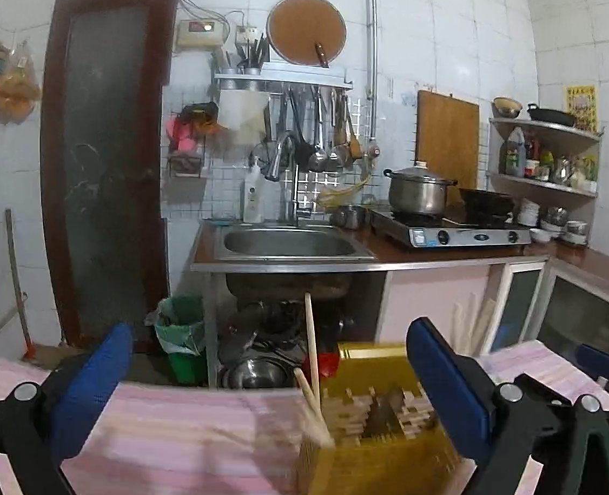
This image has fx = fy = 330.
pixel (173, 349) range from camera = 115.0 cm.
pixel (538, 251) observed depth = 130.7 cm.
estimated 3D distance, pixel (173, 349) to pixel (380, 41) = 165.7 cm.
